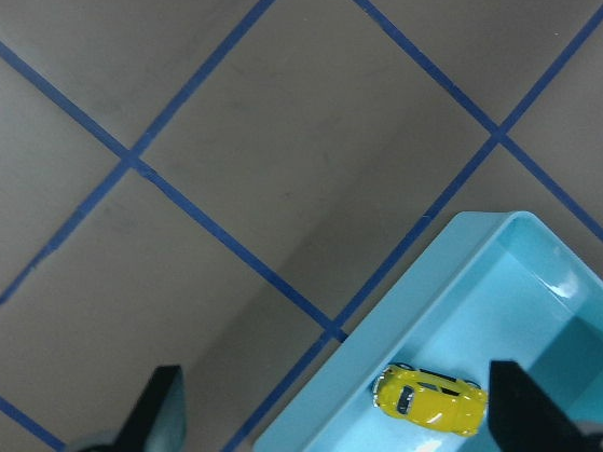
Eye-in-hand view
(1) Sideways move to line up with the teal bin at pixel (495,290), please.
Solution: Right: 17.7cm.
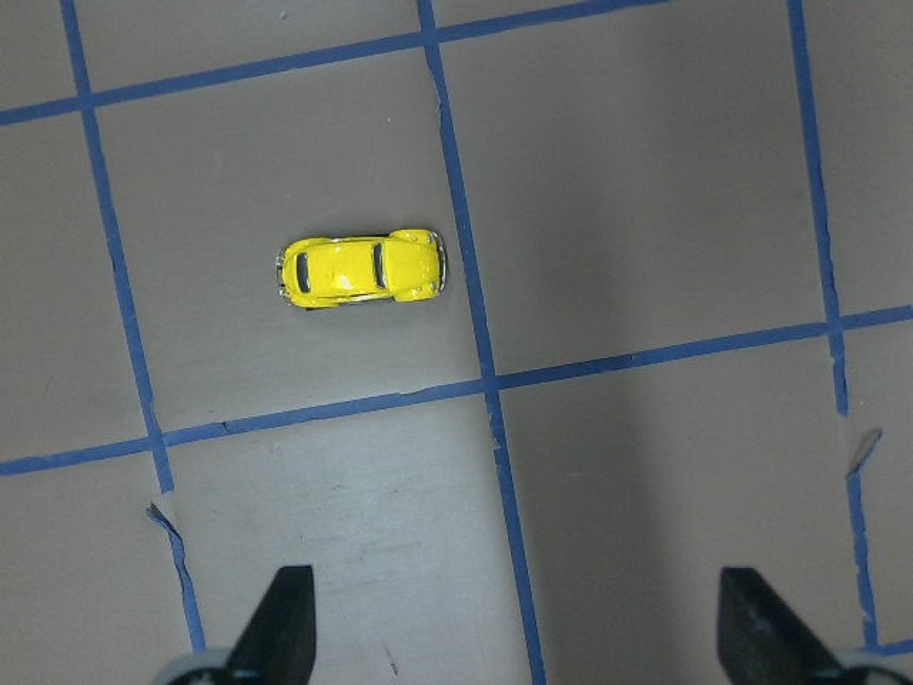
(2) Sideways move to line up with the yellow beetle car, please.
Solution: Left: 10.2cm.
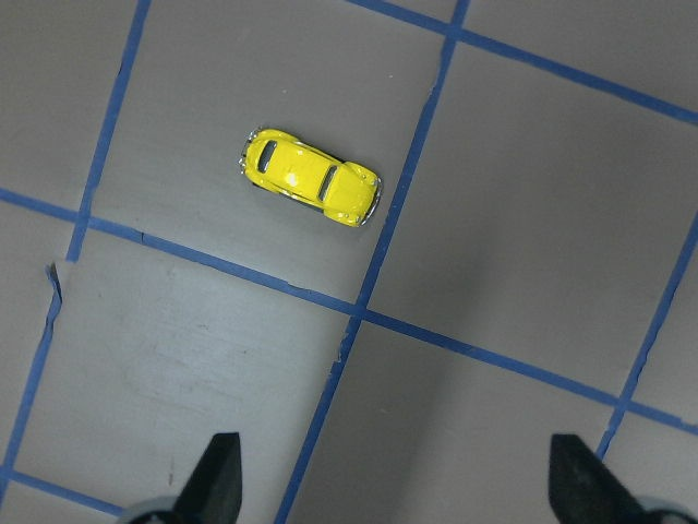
(3) Sideways move to line up with the yellow beetle car, please.
Solution: Left: 6.2cm.
